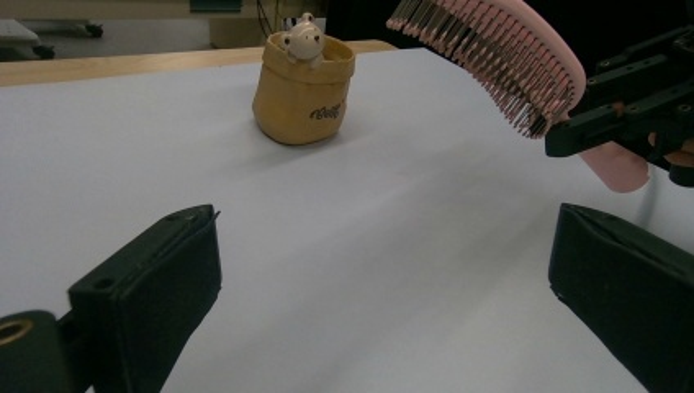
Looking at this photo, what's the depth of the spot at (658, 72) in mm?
around 231 mm
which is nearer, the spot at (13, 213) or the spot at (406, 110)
the spot at (13, 213)
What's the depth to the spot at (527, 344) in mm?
around 214 mm
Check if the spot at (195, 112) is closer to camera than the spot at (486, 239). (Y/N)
N
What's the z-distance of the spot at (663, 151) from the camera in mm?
around 223 mm
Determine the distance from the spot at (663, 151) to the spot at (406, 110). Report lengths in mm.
around 258 mm
